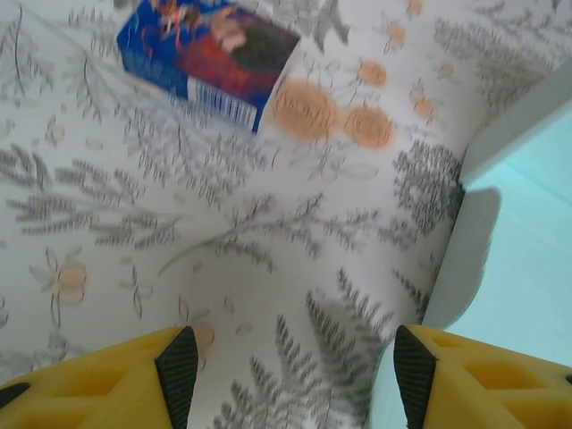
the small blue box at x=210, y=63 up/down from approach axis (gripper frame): Up by 7 cm.
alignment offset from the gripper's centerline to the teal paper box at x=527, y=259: Right by 14 cm, down by 4 cm.
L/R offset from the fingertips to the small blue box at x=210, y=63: Left by 4 cm.
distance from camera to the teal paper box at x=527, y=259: 20 cm.
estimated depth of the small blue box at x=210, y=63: 16 cm.
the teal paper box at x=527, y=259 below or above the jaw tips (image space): Above.
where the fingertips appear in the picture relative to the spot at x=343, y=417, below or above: Above.
